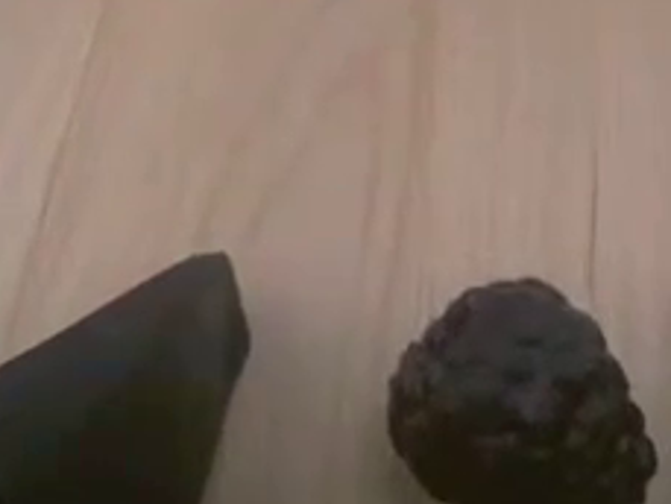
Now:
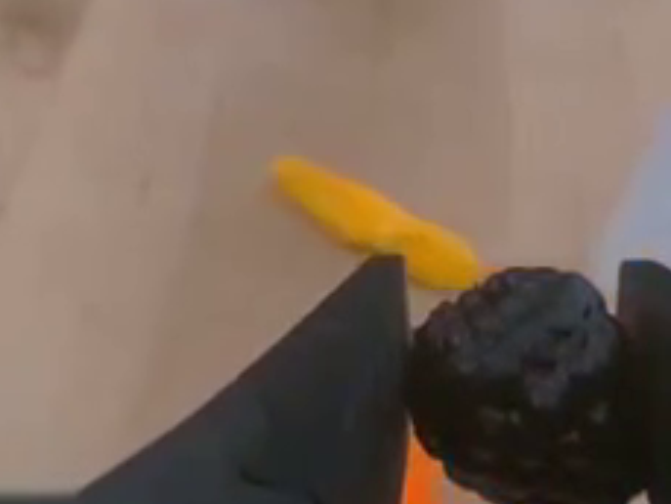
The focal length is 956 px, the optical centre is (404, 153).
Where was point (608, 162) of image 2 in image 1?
out of view
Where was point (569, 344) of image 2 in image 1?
moved
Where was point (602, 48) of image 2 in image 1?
out of view
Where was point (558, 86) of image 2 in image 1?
out of view
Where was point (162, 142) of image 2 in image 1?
out of view
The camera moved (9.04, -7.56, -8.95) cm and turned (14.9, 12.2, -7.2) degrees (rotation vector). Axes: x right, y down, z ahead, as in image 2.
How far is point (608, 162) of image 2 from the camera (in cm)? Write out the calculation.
Match in image 1: out of view, so can't triangulate
Estimated depth: about 32.7 cm
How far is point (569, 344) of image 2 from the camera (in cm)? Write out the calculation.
Match in image 1: it moved, so can't triangulate
Estimated depth: about 9.3 cm
